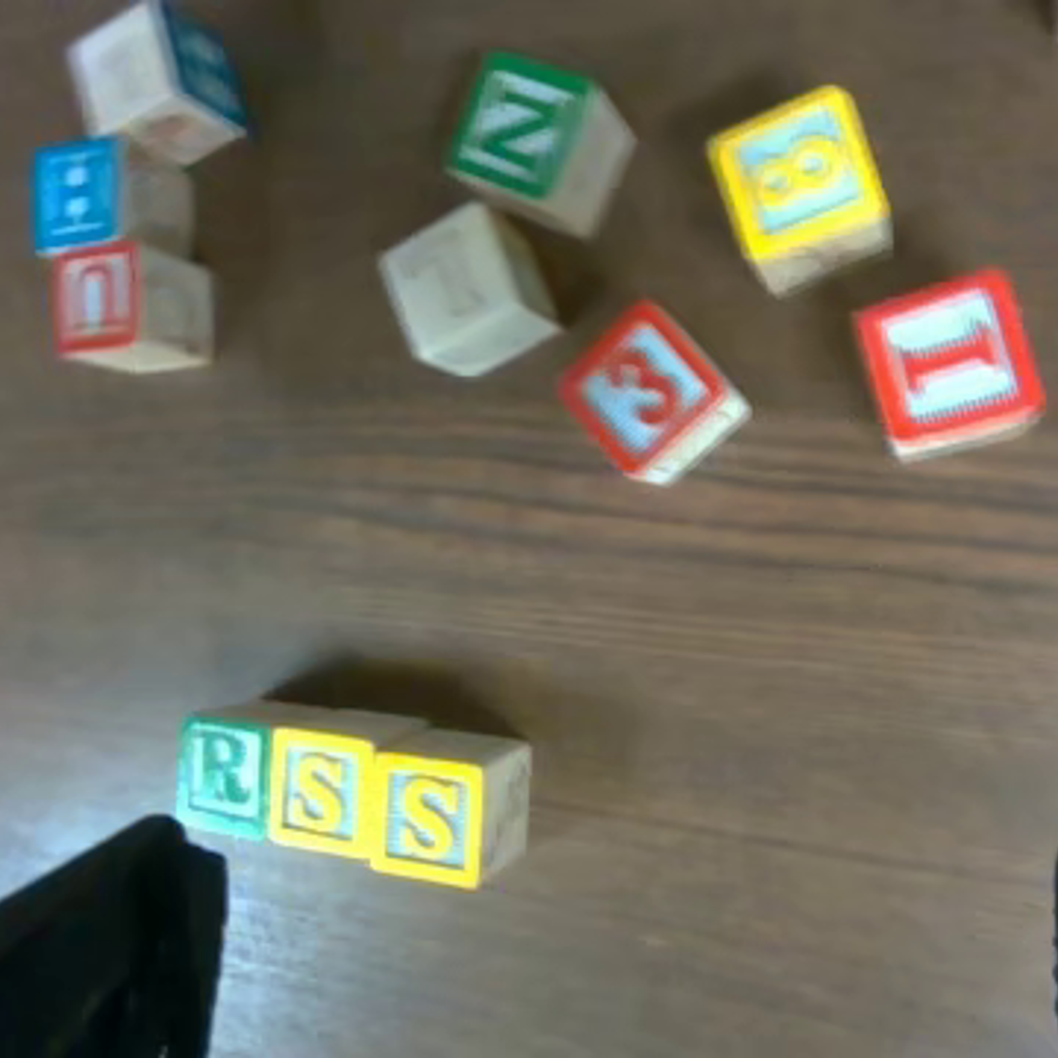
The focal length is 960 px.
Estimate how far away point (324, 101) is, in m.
0.28
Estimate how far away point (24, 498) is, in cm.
31.7
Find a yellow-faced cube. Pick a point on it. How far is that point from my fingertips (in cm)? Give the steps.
Where the fingertips would meet: at (589, 876), depth ≈ 9.5 cm
Yellow-faced cube: at (797, 177), depth ≈ 20.7 cm
Forward = object depth − fingertip depth = 20.7 − 9.5 = 11.2 cm
Right of the fingertips ≈ 4.5 cm
Down from the fingertips ≈ -11.1 cm
Distance = √(forward² + right² + down²) = √(11.2² + 4.5² + (-11.1)²) = 16.4 cm
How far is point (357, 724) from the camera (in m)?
0.25
